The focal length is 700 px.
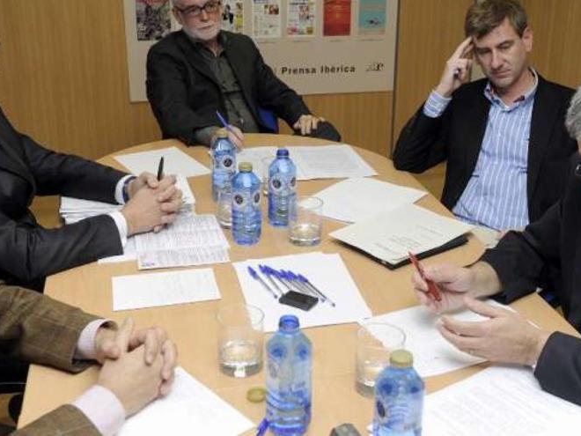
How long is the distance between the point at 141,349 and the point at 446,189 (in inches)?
71.2

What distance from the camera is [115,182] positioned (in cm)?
235

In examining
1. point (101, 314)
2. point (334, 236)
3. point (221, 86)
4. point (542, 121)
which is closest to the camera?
point (101, 314)

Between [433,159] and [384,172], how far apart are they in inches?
10.9

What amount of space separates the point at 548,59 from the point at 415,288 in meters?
3.67

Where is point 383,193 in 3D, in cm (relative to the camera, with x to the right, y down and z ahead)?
(32, -9, 243)

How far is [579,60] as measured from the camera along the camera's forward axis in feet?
14.5

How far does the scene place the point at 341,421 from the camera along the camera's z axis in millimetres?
1286

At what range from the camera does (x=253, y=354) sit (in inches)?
57.4

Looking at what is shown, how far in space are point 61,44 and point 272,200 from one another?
2.51 m

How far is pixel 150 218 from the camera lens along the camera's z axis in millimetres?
2053

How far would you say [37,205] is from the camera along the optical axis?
171 inches

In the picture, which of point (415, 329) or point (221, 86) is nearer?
point (415, 329)

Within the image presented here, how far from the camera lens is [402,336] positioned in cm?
145

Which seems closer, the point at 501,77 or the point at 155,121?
the point at 501,77

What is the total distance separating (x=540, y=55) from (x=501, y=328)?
3.91m

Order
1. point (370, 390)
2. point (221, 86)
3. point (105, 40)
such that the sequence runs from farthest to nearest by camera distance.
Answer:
point (105, 40) → point (221, 86) → point (370, 390)

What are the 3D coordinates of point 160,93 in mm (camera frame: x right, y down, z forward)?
(-606, -579, 3230)

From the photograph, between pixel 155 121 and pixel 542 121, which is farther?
pixel 155 121

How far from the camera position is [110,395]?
1261 mm

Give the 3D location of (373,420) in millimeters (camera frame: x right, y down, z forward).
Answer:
(149, 364, 1252)

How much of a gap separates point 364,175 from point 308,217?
57cm

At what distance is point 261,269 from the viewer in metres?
1.85
